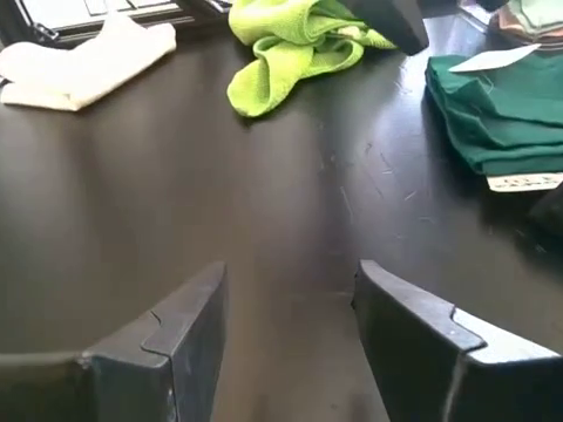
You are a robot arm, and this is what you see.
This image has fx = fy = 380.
> Would rotating the camera to the left push the dark teal-green cloth at <534, 111> further from the centre of view?
yes
> If the gripper needs to reach the small white tag at <492, 59>, does it go right or left from the camera's viewpoint?
right
